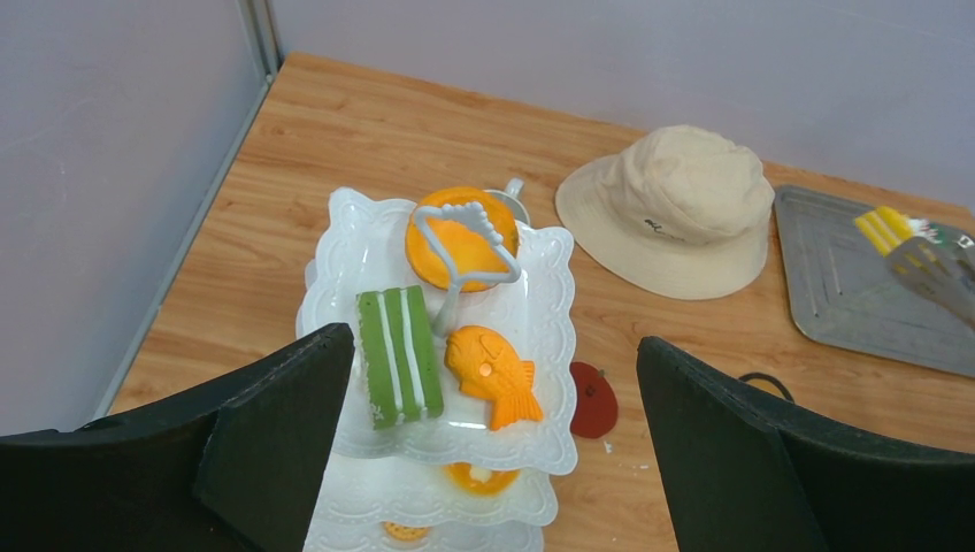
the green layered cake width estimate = 1.3 inches
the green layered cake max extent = 2.5 inches
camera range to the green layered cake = 9.5 inches
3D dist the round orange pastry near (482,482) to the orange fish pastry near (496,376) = 4.6 inches
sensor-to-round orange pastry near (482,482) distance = 13.1 inches
